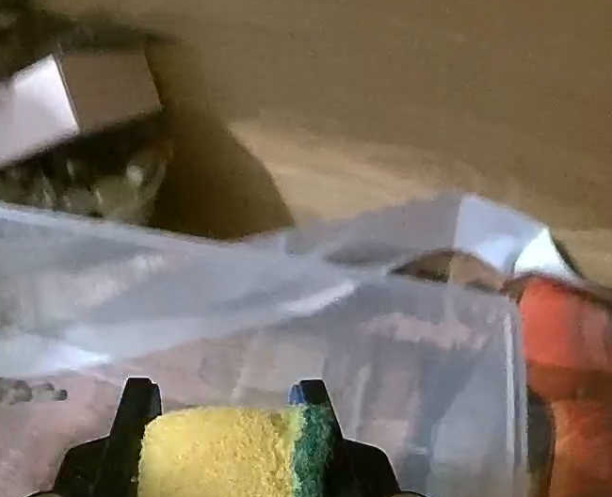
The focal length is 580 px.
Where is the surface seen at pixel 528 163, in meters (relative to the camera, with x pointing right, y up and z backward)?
(0.100, 0.038, -0.245)

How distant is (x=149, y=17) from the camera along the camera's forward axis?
10.24 inches

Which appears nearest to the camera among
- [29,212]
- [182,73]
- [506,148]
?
[29,212]

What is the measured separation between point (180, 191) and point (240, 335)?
114 millimetres

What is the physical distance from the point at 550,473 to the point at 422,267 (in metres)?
0.114

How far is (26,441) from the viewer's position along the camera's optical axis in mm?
197

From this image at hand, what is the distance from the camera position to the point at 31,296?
0.789ft

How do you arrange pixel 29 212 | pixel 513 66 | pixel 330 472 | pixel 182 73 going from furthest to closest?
1. pixel 182 73
2. pixel 513 66
3. pixel 29 212
4. pixel 330 472

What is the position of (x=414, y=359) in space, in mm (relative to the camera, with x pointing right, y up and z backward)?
(46, -46, -238)

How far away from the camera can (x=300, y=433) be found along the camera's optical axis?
0.088m

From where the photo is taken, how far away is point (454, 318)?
17.9cm

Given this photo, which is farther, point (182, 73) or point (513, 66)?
point (182, 73)

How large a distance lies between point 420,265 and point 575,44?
4.89 inches

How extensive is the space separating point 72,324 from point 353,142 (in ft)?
0.502

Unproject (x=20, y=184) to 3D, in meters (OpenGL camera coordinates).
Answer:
(-0.135, 0.031, -0.251)

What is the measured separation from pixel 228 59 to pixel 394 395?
16.8 centimetres

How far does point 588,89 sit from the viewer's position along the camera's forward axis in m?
0.213

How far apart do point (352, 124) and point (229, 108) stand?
0.207ft

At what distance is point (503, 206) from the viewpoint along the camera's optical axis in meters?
0.254

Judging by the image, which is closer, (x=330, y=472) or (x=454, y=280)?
(x=330, y=472)

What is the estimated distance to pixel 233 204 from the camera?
0.315m

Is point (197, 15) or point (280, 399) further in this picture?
point (197, 15)

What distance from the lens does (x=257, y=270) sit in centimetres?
18.5
